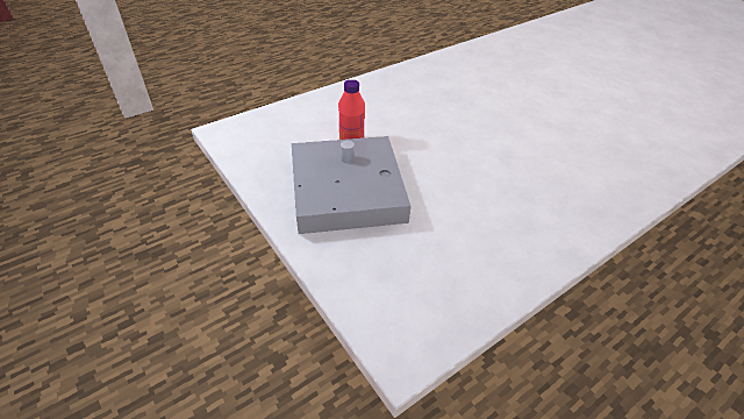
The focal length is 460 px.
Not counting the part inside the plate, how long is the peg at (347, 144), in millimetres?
35 millimetres.
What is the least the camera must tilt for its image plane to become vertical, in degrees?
45°.
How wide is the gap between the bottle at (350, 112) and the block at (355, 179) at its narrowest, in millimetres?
15 millimetres.
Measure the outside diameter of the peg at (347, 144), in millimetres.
25 millimetres.
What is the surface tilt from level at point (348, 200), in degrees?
0°.
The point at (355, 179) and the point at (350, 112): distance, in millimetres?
150 millimetres.
